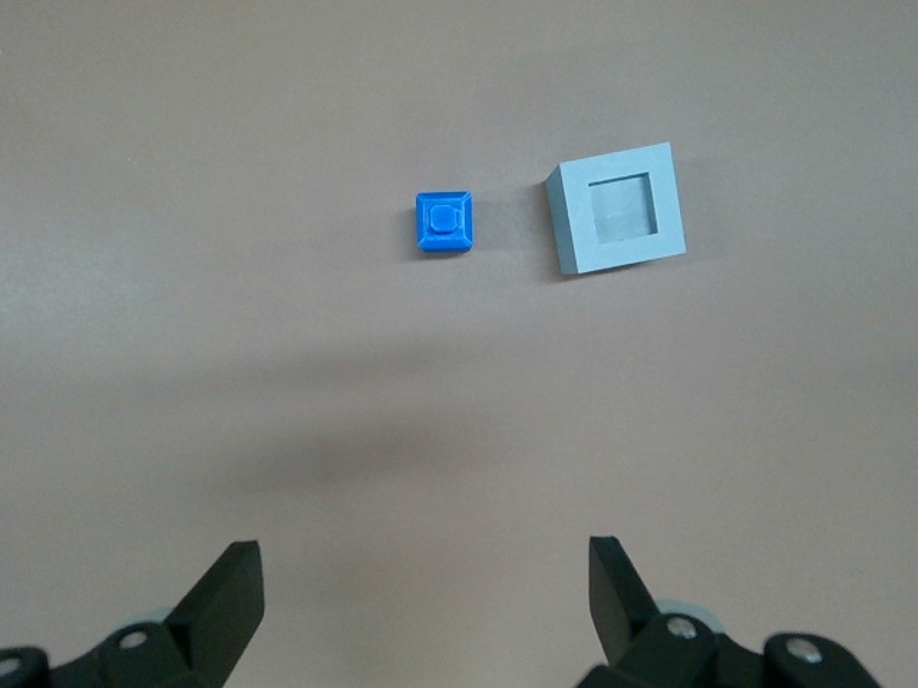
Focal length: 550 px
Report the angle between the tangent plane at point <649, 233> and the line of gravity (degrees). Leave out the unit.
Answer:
77
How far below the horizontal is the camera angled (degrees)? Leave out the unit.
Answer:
85
